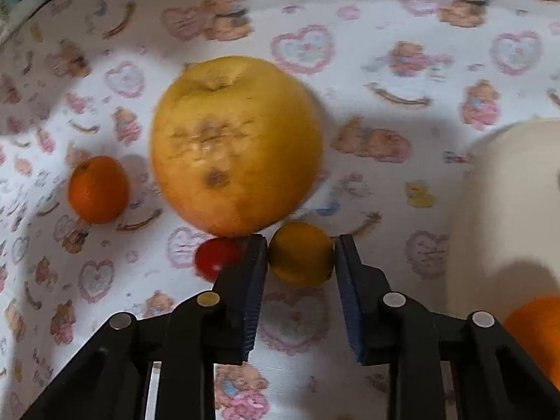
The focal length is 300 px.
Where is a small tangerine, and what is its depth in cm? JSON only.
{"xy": [99, 189], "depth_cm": 16.1}
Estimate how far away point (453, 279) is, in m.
0.097
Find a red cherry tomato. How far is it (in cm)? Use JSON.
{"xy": [216, 257], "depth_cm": 13.4}
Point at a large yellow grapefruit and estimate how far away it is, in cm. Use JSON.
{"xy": [236, 145], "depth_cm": 11.0}
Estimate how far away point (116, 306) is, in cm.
13.7
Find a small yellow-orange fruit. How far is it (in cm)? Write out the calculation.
Pixel: (301, 252)
Edge pixels: (295, 286), (307, 222)
Apparent size = √((307 - 295)² + (286 - 222)²) = 65 px
Actual size ≈ 2.9 cm
Depth = focal length × actual size / apparent size = 300 × 2.9 / 65 = 13.4 cm
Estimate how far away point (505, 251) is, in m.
0.114
